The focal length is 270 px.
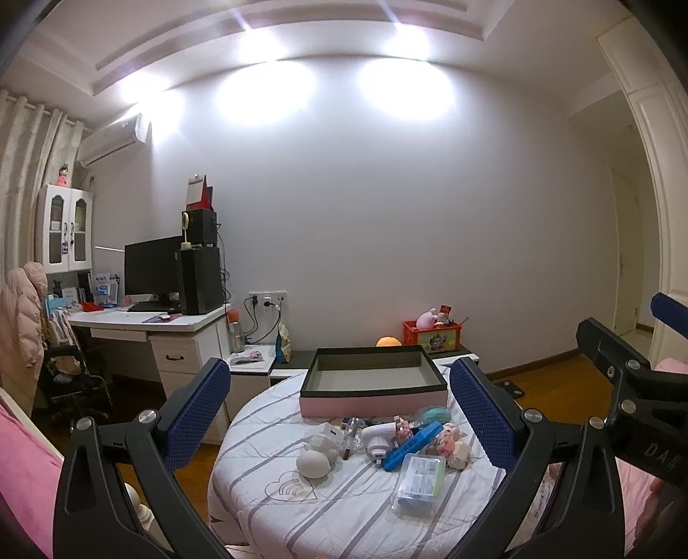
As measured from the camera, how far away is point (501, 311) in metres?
1.706

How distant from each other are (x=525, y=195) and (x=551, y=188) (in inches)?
15.25

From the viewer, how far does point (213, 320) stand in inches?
53.08

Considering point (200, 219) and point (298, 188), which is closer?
point (200, 219)

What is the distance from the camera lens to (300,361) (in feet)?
4.926

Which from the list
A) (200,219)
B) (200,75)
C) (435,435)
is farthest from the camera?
(200,75)

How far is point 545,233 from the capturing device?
1666 mm

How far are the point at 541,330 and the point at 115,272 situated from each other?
359.0cm

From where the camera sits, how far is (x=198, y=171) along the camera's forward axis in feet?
5.116

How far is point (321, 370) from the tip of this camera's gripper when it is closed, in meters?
0.580

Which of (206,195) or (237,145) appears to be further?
(237,145)

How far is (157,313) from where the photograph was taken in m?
1.335

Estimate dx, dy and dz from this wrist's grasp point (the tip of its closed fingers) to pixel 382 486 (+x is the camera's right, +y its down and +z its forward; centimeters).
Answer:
(5.9, 23.5, 14.1)

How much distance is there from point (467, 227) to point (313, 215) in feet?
3.435

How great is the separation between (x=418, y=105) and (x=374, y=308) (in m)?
1.502

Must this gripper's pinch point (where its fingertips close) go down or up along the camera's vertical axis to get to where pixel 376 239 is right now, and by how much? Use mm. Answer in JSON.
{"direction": "up", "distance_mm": 304}

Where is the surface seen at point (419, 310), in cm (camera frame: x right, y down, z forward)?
(53.5, 18.2, 168.5)

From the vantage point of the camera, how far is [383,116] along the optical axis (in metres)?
1.562

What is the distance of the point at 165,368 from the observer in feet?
3.640

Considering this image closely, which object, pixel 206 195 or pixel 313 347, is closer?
pixel 206 195

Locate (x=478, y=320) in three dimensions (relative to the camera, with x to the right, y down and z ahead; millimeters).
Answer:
(1011, 273, 1704)

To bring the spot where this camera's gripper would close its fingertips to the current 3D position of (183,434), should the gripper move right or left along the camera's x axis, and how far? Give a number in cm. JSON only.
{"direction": "left", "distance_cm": 5.1}

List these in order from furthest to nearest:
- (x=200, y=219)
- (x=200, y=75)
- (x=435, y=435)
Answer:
(x=200, y=75), (x=200, y=219), (x=435, y=435)

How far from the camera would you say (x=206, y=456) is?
107.0 centimetres

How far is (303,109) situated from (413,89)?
83.9 cm

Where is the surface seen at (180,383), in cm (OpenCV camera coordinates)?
(-81.0, 52.0, 112.3)

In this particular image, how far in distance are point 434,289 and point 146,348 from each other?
2251 millimetres
